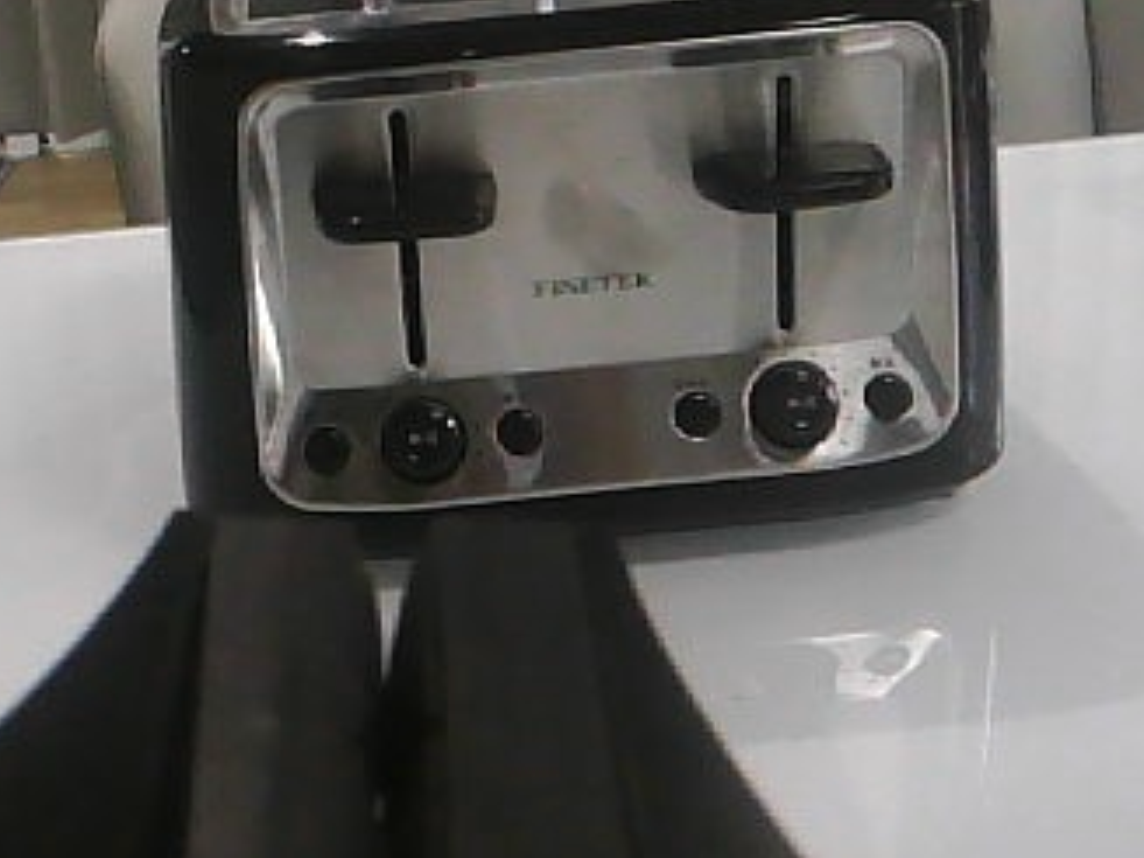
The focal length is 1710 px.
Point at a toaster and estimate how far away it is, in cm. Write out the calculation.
Position in the image: (596, 208)
Endpoints: (168, 240), (992, 197)
Apparent size = sqrt((992 - 168)**2 + (240 - 197)**2) = 825 px
Real size ~ 24.9 cm
Distance from the camera = focal length * real size / apparent size = 1710 * 24.9 / 825 = 51.6 cm
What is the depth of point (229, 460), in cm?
52.9
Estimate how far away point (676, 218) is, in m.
0.518
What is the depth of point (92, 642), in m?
0.099
